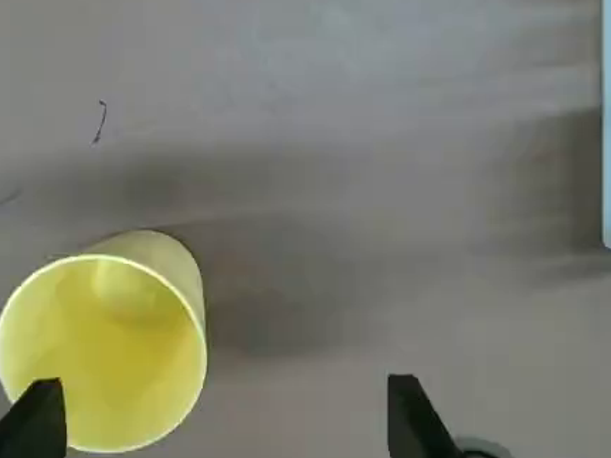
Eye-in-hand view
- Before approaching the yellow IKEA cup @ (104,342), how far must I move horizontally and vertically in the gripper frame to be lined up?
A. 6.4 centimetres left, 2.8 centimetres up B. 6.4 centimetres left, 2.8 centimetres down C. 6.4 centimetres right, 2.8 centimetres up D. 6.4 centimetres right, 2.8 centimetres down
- B
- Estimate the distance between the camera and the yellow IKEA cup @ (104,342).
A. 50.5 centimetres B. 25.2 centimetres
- B
